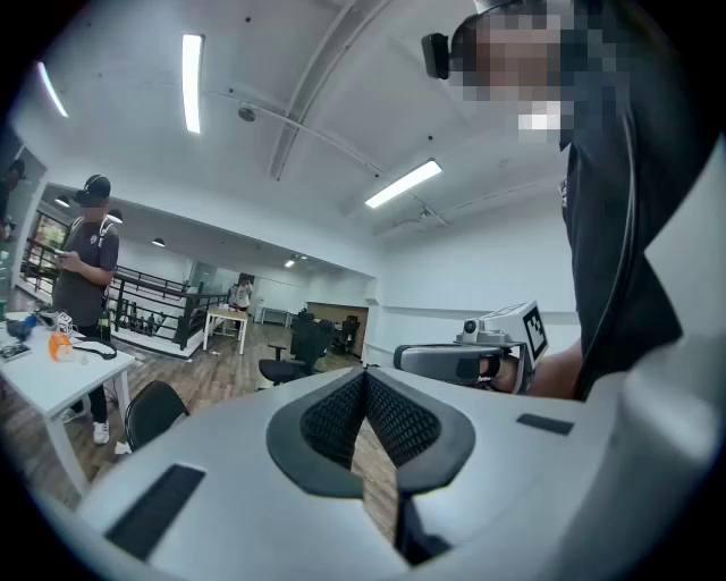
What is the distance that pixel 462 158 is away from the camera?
1.750 meters

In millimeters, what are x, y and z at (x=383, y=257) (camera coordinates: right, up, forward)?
(532, 685, 4176)

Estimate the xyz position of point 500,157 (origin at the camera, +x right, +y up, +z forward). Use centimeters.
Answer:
(175.3, 161.8, 149.5)

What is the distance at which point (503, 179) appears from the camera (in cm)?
179.0

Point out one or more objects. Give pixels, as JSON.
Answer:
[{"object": "white table", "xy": [44, 381]}, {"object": "cap", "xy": [94, 187]}]

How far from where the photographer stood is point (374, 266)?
13.144 ft

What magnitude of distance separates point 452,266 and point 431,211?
97.1 centimetres

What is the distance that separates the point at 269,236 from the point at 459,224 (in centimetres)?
335.0

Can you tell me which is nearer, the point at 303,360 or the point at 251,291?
the point at 303,360

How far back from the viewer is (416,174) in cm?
167.5

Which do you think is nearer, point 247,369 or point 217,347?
point 247,369

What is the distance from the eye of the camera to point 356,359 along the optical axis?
415.5 centimetres

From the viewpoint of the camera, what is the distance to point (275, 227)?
276.2cm

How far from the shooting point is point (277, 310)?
17.139 ft

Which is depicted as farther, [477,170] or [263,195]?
[263,195]

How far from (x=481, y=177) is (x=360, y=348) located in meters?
4.333

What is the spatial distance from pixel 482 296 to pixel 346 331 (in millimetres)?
3246

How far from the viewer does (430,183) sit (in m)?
2.328
